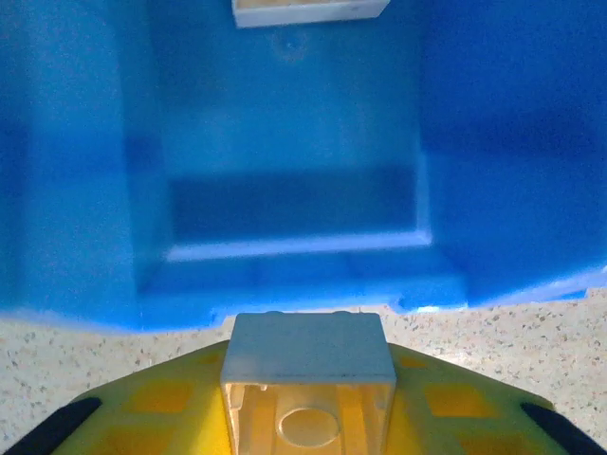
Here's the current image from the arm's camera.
Question: Camera-to-pixel (284,36) range? Report lengths in centimetres.
Answer: roughly 17.0 cm

Question: I need to know: is pixel (20,329) nearer the camera than pixel (153,242) is? Answer yes or no.
Answer: no

Question: the depth at pixel (57,398)? Report lengths in centimetres.
Answer: roughly 20.1 cm

Question: Estimate how far from the lens pixel (17,241) is. Report lengths in centimetres.
Answer: roughly 8.1 cm

Question: Which is nearer in depth, pixel (58,243) or pixel (341,89)?
Answer: pixel (58,243)

Question: How far is pixel (57,398) located from pixel (153,242)? Report lengths in centimetres.
Answer: roughly 12.2 cm

Question: I'd like to know the distance between pixel (341,89) and pixel (20,329). Report lengths in centimetres.
Answer: roughly 20.5 cm

